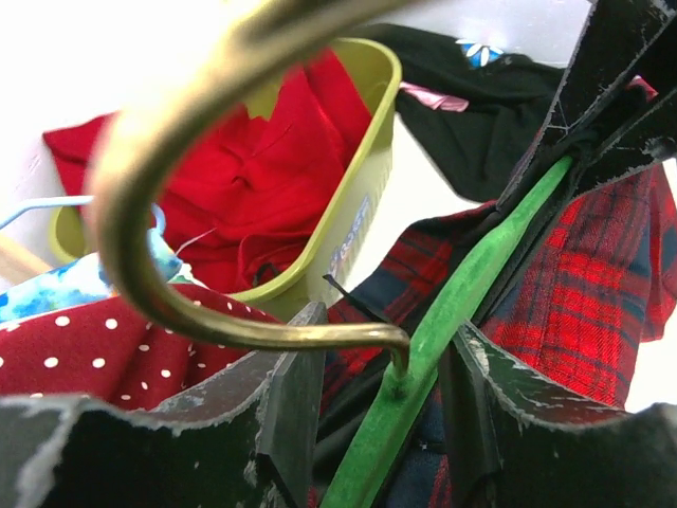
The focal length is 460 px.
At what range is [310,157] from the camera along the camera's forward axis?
0.48 meters

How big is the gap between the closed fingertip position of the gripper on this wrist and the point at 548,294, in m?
0.09

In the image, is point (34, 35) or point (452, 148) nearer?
point (34, 35)

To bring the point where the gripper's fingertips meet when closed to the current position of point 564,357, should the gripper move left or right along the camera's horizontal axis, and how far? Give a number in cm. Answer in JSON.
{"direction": "right", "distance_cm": 8.1}

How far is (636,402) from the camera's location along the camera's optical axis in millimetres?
431

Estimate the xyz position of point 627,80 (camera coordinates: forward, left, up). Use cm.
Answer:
(12.7, -8.6, 5.2)

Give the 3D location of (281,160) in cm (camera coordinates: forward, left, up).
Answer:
(51.3, 6.1, 10.3)

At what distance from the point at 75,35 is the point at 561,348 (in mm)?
583

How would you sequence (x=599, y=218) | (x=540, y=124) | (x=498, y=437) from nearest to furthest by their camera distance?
(x=498, y=437) < (x=599, y=218) < (x=540, y=124)

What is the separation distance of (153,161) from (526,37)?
0.76 m

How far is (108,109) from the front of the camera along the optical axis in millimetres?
582

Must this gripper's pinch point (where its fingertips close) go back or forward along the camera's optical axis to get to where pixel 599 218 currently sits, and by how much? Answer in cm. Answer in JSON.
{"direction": "forward", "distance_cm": 5.8}

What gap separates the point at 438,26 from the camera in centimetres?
69.4

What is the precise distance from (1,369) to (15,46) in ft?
1.42

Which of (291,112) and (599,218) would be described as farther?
(291,112)

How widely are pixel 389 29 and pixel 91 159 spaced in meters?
0.47

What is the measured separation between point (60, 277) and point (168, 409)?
0.17m

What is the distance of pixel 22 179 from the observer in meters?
0.50

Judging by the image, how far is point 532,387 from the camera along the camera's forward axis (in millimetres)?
77

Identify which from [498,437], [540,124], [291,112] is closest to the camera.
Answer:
[498,437]

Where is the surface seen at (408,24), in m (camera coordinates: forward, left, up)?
(0.705, -0.111, 0.358)

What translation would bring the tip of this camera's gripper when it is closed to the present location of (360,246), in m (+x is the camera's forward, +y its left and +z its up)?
(0.422, -0.014, 0.029)

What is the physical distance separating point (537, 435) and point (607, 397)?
6.40 inches

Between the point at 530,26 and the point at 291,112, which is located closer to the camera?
the point at 291,112

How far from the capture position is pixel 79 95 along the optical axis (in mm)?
544

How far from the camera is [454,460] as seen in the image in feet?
0.32

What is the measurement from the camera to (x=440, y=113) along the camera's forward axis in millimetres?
691
